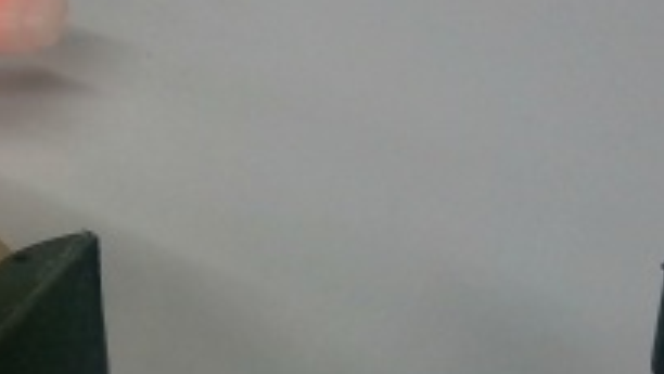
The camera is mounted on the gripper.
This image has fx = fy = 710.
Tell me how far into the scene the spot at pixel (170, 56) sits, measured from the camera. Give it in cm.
about 23.2 centimeters
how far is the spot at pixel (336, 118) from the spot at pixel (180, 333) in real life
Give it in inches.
about 3.1 inches
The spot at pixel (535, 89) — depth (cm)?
about 21.5 centimeters
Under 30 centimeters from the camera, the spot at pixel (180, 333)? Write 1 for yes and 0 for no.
1
